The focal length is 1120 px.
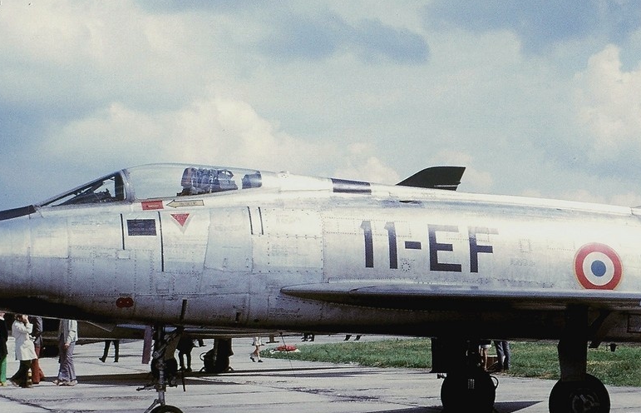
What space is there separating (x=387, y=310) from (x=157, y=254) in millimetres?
2843

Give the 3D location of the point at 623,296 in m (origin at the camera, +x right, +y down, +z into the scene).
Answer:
(3.68, 1.08, 13.33)

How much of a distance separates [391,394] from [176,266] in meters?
9.89

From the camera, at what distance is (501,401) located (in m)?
19.5

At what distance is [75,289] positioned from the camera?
1235 centimetres

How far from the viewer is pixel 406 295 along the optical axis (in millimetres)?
12931

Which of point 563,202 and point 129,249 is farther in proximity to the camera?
point 563,202

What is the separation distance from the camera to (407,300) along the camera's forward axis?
42.9 ft

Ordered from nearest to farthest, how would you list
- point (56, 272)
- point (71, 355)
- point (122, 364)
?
point (56, 272) < point (71, 355) < point (122, 364)

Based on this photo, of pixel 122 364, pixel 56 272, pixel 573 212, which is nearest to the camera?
pixel 56 272

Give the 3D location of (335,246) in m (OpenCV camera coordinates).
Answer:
(0.18, 0.48, 13.27)

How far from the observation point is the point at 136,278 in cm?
1255

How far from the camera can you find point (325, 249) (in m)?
13.2

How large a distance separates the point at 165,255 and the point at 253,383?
1409 cm

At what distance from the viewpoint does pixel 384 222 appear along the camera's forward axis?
1353cm

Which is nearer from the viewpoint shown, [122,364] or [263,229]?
[263,229]

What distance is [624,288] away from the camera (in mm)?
14009

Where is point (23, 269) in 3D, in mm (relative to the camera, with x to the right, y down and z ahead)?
(-3143, 673, 12121)

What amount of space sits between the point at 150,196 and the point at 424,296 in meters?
3.37

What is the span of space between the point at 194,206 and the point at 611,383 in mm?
13721

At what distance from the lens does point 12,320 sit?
125ft

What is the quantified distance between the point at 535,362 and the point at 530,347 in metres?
12.3
